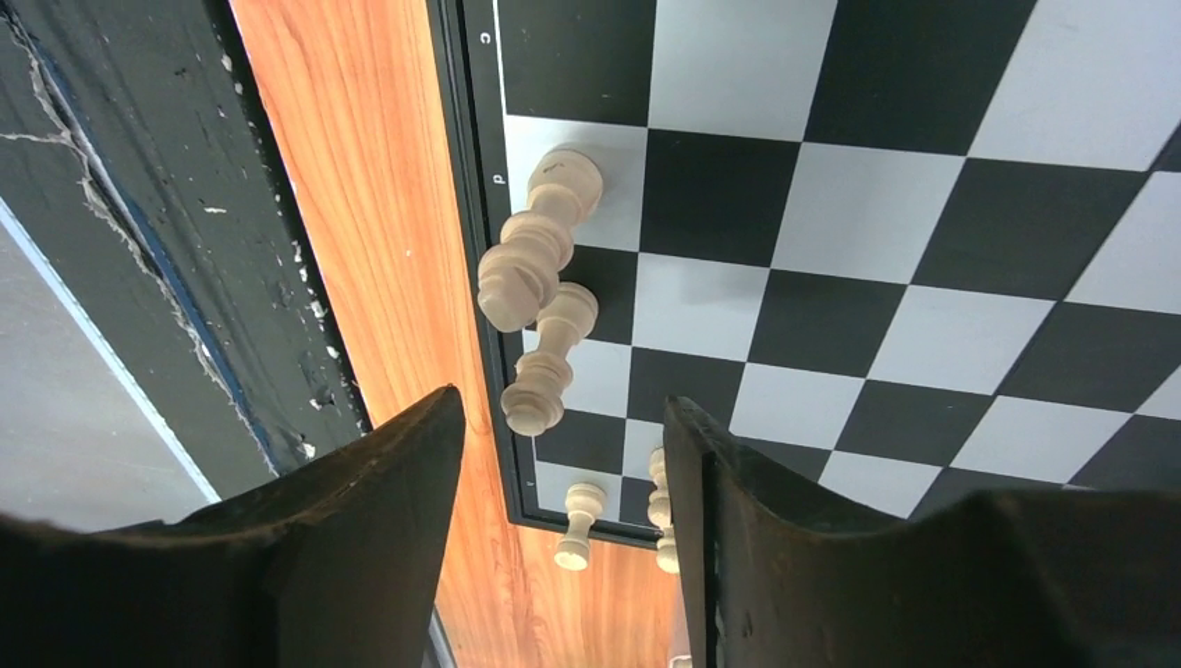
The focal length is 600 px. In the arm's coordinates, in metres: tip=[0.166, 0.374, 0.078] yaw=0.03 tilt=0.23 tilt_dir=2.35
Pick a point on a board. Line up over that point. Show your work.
Board: at (875, 263)
Going straight down, the gripper lands at: (565, 384)
Error right in the image ≈ 0.076 m
Error up in the image ≈ 0.023 m
Image right, in the arm's axes = (cos(yaw), sin(yaw)) = (cos(0.03), sin(0.03)) = (1.000, 0.030)
Image up, in the arm's axes = (-sin(yaw), cos(yaw)) = (-0.030, 1.000)
Move = error right · image right + error up · image up = 0.076 · (1.000, 0.030) + 0.023 · (-0.030, 1.000) = (0.075, 0.025) m
New position = tip + move = (0.166, 0.374) + (0.075, 0.025) = (0.241, 0.399) m
Length of the move = √(0.075² + 0.025²) = 0.079 m
Lined up already (within 0.02 m)? 0.079 ≥ 0.02, so no
